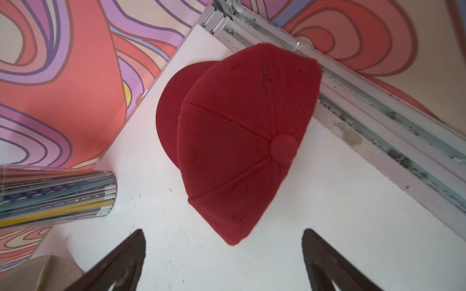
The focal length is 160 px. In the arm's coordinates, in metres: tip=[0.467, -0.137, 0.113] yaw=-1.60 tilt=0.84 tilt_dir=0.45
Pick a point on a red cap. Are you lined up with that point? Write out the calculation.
Red cap: pixel (241, 101)
Where the gripper would land if it went straight down: (244, 228)
Gap right in the image: about 0.010 m
Gap up in the image: about 0.082 m
Image right, in the arm's axes = (cos(yaw), sin(yaw)) = (cos(-1.60), sin(-1.60)) = (-0.029, -1.000)
Image up, in the arm's axes = (-sin(yaw), cos(yaw)) = (1.000, -0.029)
Move = gap right * image right + gap up * image up = 0.010 * (-0.029, -1.000) + 0.082 * (1.000, -0.029) = (0.082, -0.012) m
Goal = tip + move = (0.467, -0.137) + (0.082, -0.012) = (0.549, -0.149) m
Distance to move = sqrt(0.082^2 + (-0.012)^2) = 0.083 m
Lined up (within 0.02 m)? 0.083 >= 0.02, so no
